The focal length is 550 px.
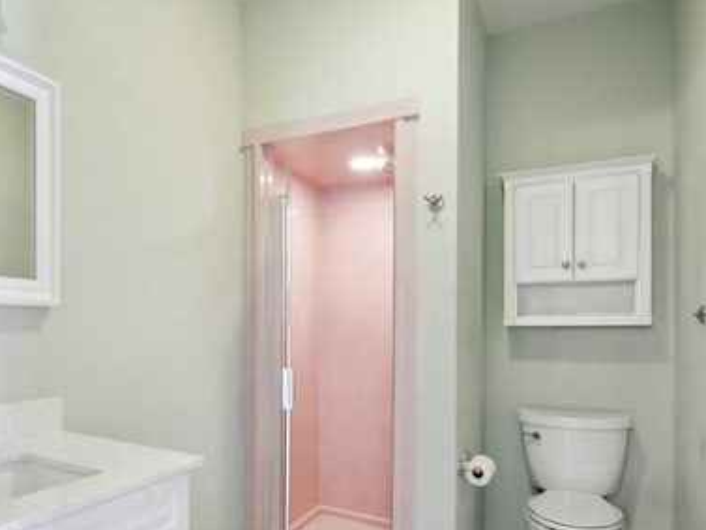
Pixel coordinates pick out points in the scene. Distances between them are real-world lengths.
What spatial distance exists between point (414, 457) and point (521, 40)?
2185 millimetres

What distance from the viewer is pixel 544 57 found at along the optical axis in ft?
9.88

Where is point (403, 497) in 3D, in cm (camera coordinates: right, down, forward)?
(18, 89, 215)

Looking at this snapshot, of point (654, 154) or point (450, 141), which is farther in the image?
point (654, 154)

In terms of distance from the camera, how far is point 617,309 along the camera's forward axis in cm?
278

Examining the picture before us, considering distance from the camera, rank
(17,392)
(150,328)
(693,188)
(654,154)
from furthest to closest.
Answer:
(654,154) > (693,188) > (150,328) > (17,392)

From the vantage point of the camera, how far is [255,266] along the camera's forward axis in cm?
247

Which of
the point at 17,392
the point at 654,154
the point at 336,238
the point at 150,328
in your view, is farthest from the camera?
the point at 336,238

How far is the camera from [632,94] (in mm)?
2849

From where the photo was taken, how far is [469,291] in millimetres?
2424

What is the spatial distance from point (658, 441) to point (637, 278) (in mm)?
744

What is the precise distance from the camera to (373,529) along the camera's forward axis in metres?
3.01

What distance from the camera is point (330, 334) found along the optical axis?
3.27 metres

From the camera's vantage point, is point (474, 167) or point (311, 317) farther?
point (311, 317)

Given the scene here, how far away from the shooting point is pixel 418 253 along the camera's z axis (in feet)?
7.22

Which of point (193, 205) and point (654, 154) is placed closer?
point (193, 205)

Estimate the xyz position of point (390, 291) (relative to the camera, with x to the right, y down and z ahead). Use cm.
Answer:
(19, 15, 313)

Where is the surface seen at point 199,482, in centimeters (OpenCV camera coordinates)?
(-63, 88, 214)

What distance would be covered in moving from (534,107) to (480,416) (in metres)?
1.57

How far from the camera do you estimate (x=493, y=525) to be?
114 inches

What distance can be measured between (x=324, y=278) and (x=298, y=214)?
464 millimetres

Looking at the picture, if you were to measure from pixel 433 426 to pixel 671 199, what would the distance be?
1529mm

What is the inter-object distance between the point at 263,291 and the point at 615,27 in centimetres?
211
